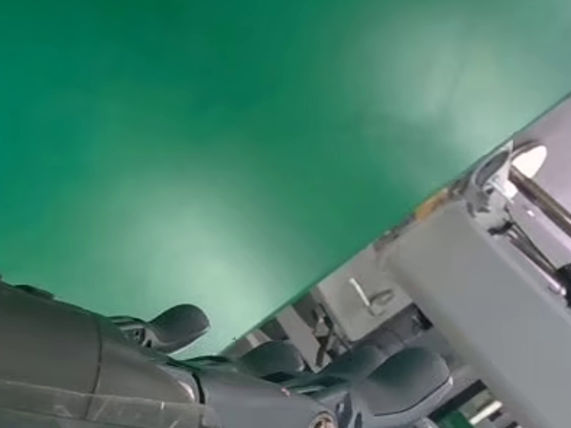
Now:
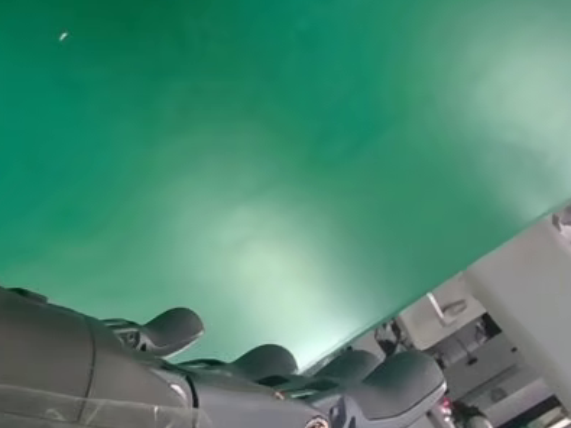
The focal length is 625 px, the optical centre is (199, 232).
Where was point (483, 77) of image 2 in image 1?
[357, 48]
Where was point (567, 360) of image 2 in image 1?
[486, 339]
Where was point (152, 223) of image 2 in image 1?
[39, 191]
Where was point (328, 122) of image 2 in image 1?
[208, 89]
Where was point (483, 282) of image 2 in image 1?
[405, 269]
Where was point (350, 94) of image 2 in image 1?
[226, 61]
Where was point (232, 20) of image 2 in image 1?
out of view
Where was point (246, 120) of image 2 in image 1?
[123, 86]
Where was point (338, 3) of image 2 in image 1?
out of view
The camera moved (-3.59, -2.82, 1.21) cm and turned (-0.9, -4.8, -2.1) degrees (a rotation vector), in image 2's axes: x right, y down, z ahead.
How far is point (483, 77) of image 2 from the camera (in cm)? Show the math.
Same point in image 1: (357, 48)
Lens distortion: small
Without the rotation = (357, 48) rotated by (0.9, 4.8, 2.1) degrees = (422, 39)
Disparity in x = 422 - 483 = -61 px
Pixels from centre = 422 - 199 = 223 px
Depth = (focal length × move right - pixels from centre × move ahead) / disparity = (625 × (-3.59) - 223 × 1.21) / (-61) = (-2243.75 - 269.83) / (-61) = -2513.58 / (-61) = 41.2 cm
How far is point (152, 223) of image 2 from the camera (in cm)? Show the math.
Same point in image 1: (39, 191)
Lens distortion: small
Without the rotation = (39, 191) rotated by (0.9, 4.8, 2.1) degrees = (95, 177)
Disparity in x = 95 - 152 = -57 px
Pixels from centre = 95 - 199 = -104 px
Depth = (focal length × move right - pixels from centre × move ahead) / disparity = (625 × (-3.59) - (-104) × 1.21) / (-57) = (-2243.75 - (-125.84)) / (-57) = -2117.91 / (-57) = 37.2 cm
